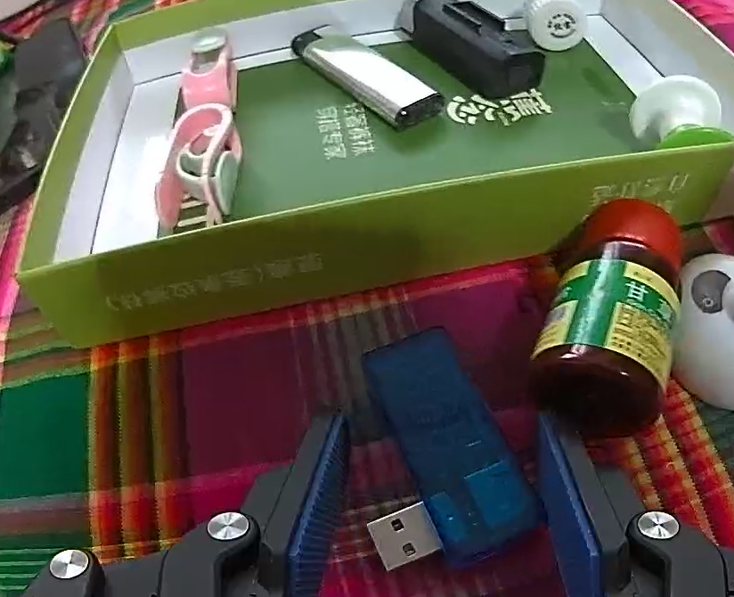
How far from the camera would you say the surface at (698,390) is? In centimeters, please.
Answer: 12.0
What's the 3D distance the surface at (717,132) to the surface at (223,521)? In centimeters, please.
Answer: 15.9
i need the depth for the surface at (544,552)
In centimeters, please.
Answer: 10.7
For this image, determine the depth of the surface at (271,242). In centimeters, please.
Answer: 12.8
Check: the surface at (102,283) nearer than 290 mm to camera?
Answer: yes
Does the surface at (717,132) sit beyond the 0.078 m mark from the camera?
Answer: yes
